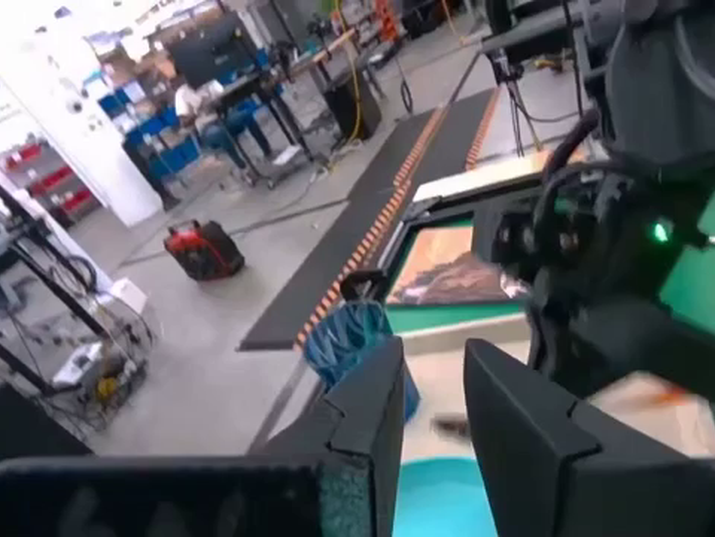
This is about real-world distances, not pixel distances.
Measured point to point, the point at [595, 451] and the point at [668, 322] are 0.19 metres apart.
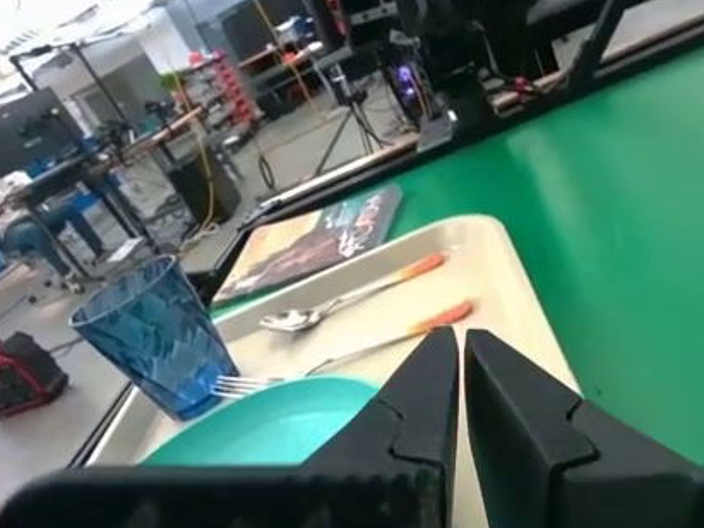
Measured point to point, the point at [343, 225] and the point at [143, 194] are 5.18 metres apart.
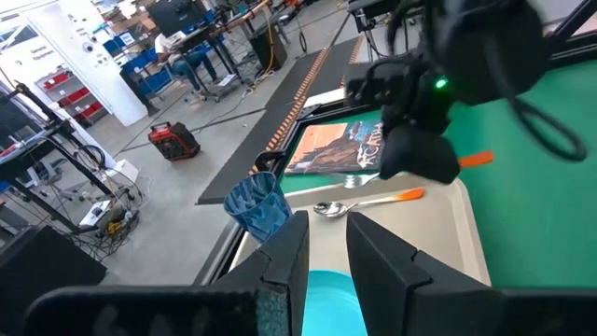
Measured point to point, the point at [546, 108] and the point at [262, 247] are 0.71 metres apart.
